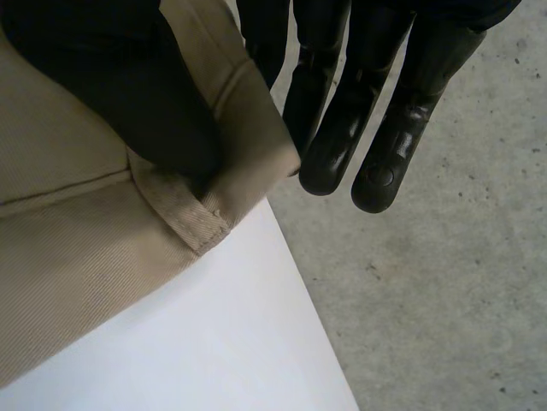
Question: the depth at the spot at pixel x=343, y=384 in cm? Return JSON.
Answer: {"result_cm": 51.3}

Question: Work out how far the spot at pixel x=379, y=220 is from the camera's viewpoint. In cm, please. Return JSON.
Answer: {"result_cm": 50.4}

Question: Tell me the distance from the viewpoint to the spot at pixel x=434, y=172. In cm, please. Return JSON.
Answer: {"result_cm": 48.0}

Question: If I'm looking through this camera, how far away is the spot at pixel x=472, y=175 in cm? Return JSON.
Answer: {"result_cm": 46.8}

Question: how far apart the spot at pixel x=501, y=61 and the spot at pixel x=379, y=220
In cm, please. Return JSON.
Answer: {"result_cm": 26.7}

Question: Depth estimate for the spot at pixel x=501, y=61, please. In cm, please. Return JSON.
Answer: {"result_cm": 44.7}

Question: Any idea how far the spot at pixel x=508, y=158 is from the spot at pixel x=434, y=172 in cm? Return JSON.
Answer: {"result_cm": 9.5}

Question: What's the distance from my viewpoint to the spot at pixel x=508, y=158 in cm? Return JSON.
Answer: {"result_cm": 45.6}

